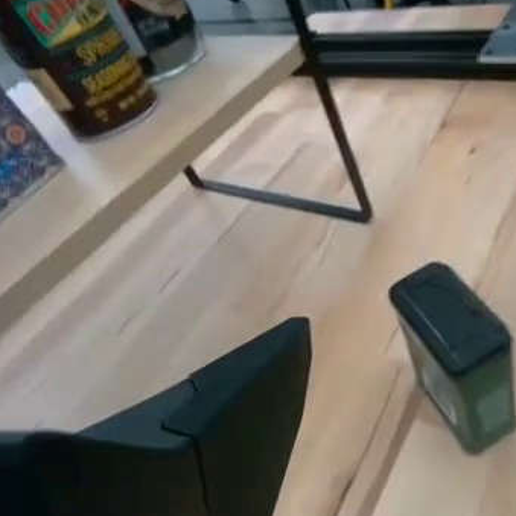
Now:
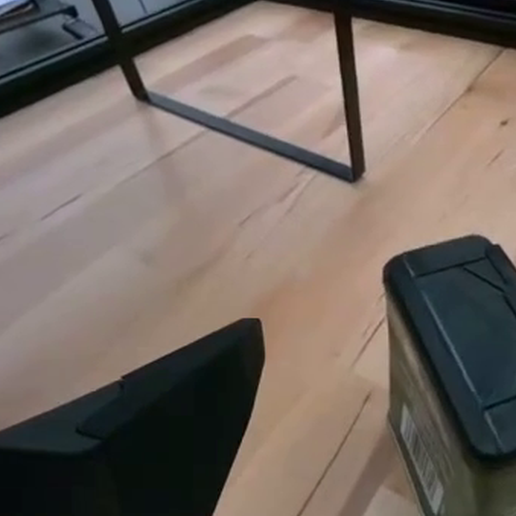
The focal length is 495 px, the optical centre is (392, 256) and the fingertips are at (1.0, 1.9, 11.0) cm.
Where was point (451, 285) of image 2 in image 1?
[426, 293]
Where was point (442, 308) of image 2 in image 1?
[422, 306]
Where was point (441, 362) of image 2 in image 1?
[427, 334]
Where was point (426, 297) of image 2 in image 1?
[413, 303]
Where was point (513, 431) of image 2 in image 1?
[467, 357]
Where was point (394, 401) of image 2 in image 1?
[417, 368]
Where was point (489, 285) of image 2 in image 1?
[443, 291]
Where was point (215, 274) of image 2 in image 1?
[283, 311]
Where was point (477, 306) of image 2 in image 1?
[441, 301]
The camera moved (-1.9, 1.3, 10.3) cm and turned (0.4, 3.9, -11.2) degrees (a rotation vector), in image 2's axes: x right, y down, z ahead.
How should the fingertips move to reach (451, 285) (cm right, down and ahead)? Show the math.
Same point in image 1: (426, 293)
Lens distortion: small
Corrected for the turn = (426, 293) rotated by (-0.4, -3.9, 11.2) degrees = (384, 299)
Parallax in x = 384 - 451 = -67 px
Pixels from centre = 384 - 392 = -8 px
Depth = (focal length × move right - pixels from centre × move ahead) / parallax = (495 × (-1.9) - (-8) × 10.3) / (-67) = (-940.5 - (-82.4)) / (-67) = -858.1 / (-67) = 12.8 cm
Right of the camera = (x - centre x) × depth / focal length = (451 - 392) × 12.8 / 495 = 1.5 cm
Down from the camera = (y - centre y) × depth / focal length = (285 - 256) × 12.8 / 495 = 0.7 cm
Offset = (right, down, depth) - fingertips = (1.5, 0.7, 12.8) - (1.0, 1.9, 11.0) = (0.5, -1.2, 1.8) cm
Between the fingers? no
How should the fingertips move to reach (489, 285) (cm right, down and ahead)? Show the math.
Same point in image 1: (443, 291)
Lens distortion: small
Corrected for the turn = (443, 291) rotated by (-0.4, -3.9, 11.2) degrees = (401, 300)
Parallax in x = 401 - 489 = -88 px
Pixels from centre = 401 - 392 = 9 px
Depth = (focal length × move right - pixels from centre × move ahead) / parallax = (495 × (-1.9) - 9 × 10.3) / (-88) = (-940.5 - 92.7) / (-88) = -1033.2 / (-88) = 11.7 cm
Right of the camera = (x - centre x) × depth / focal length = (489 - 392) × 11.7 / 495 = 2.3 cm
Down from the camera = (y - centre y) × depth / focal length = (285 - 256) × 11.7 / 495 = 0.7 cm
Offset = (right, down, depth) - fingertips = (2.3, 0.7, 11.7) - (1.0, 1.9, 11.0) = (1.3, -1.2, 0.7) cm
Between the fingers? maybe
